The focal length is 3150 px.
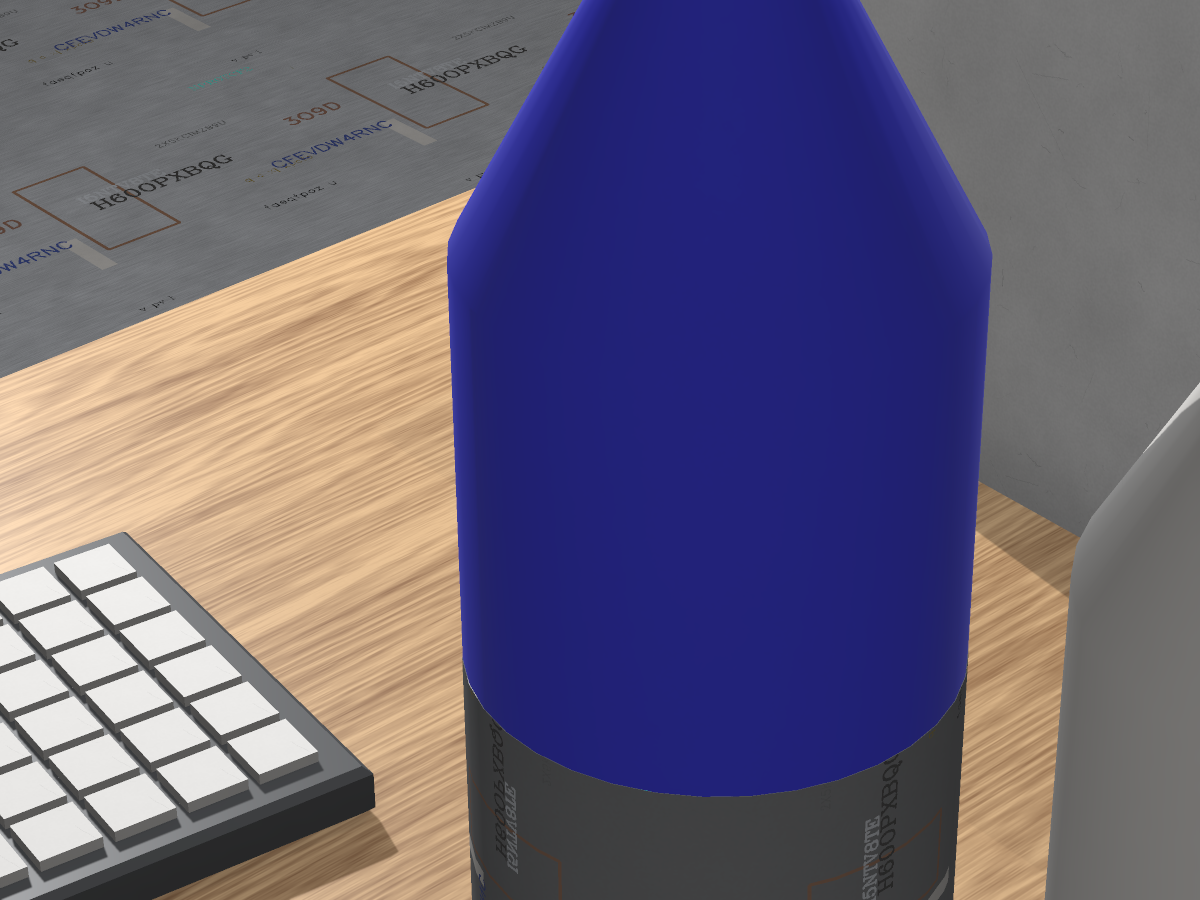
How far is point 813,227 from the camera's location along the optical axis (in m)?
0.472

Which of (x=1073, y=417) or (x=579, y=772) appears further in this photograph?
(x=1073, y=417)

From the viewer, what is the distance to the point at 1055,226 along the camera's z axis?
82.5cm

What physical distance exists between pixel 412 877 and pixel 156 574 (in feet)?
0.429

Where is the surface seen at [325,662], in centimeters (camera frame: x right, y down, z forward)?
(-7.1, 5.5, 81.4)

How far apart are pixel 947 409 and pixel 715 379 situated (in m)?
0.044

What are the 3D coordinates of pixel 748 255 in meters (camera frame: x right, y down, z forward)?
(0.022, -0.029, 0.470)

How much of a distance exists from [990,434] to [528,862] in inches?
14.42

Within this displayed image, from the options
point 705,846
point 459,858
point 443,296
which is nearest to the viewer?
point 705,846

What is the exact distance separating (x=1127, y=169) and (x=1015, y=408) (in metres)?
0.091

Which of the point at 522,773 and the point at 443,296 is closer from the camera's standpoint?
the point at 522,773

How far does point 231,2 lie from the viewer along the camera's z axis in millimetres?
3348

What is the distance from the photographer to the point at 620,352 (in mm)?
474

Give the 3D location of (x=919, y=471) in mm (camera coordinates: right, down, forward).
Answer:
(50, 3, 494)

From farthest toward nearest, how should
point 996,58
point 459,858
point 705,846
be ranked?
point 996,58, point 459,858, point 705,846

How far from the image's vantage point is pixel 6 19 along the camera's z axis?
3.316m

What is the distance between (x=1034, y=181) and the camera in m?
0.826

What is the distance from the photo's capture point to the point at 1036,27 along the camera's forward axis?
805mm

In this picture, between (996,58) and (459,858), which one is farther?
(996,58)

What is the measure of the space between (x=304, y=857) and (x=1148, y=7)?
29.1 cm

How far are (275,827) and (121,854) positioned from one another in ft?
0.125

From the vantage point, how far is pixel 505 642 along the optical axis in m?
0.517

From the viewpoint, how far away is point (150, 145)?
10.016 ft
